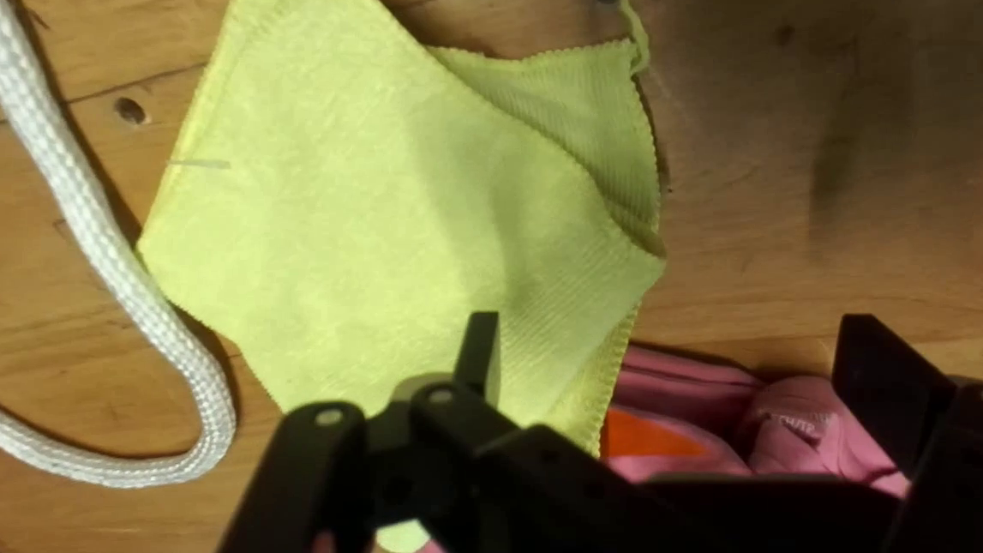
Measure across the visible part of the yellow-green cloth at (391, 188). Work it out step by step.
Physical size ≈ 16.1 cm
Endpoints: (172, 155), (658, 229)
Size in the image = √((658 − 172)² + (229 − 155)²) = 492 px
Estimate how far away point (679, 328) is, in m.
0.23
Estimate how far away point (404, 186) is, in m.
0.18
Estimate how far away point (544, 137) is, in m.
0.17
